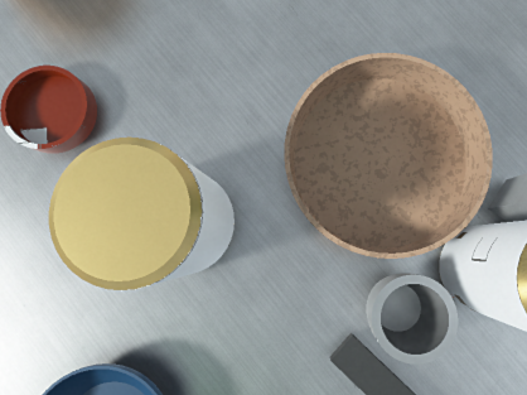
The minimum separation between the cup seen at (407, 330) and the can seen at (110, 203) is 9.0 cm.
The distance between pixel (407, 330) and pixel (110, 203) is 19.9 cm.
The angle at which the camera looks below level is 84°.
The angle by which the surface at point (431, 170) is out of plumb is 90°.
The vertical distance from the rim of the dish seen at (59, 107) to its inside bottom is 1.4 cm.
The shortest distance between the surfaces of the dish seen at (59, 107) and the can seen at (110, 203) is 5.4 cm.
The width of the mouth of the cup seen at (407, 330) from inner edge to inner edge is 3.6 cm.
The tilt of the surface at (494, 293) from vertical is 0°.
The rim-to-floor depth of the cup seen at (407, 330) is 5.2 cm.
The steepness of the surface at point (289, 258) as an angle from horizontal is 0°.
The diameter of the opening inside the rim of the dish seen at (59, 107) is 4.9 cm.
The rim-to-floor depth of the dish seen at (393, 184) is 3.4 cm.
